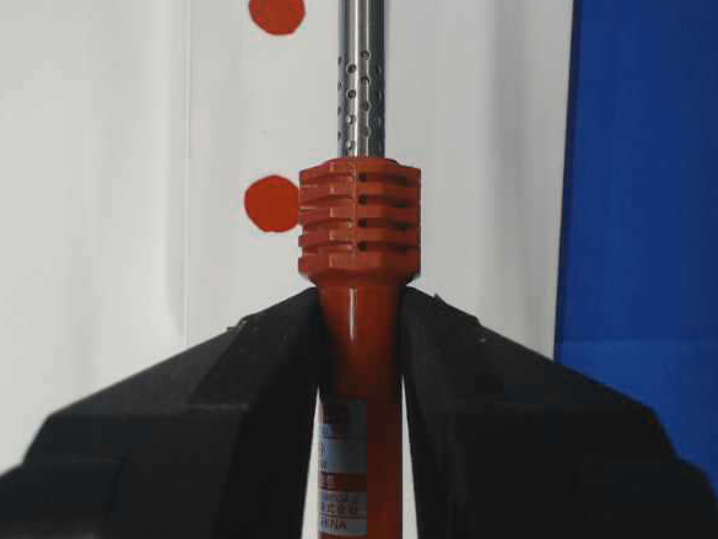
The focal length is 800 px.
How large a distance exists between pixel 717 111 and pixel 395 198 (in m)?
0.233

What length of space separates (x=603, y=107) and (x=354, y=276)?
203 millimetres

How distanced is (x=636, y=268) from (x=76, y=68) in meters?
0.226

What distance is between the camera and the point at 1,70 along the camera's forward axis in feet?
0.829

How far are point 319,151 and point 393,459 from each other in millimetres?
137

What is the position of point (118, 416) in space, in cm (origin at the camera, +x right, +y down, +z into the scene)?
(-2.4, 1.5, 8.0)

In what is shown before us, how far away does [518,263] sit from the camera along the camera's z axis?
1.010ft

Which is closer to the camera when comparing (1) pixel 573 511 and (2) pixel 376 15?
(1) pixel 573 511

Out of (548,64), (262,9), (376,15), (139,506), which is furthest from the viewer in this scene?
(548,64)

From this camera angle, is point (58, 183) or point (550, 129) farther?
point (550, 129)

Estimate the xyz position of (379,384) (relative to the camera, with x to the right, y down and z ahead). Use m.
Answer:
(0.004, 0.022, 0.150)

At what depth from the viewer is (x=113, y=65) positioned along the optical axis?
260 millimetres

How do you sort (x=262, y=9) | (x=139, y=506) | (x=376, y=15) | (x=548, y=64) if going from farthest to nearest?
1. (x=548, y=64)
2. (x=262, y=9)
3. (x=376, y=15)
4. (x=139, y=506)

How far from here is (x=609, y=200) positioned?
321 millimetres

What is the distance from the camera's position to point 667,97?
32.1 centimetres

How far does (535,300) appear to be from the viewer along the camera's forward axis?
312mm

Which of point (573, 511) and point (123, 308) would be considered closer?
point (573, 511)

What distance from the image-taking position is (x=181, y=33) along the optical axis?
0.258 m

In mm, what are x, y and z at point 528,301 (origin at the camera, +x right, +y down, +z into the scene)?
(66, 12, 311)

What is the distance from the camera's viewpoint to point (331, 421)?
152 mm

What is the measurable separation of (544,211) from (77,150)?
171 millimetres

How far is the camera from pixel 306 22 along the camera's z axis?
0.258 m

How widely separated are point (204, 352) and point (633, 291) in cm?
26.1
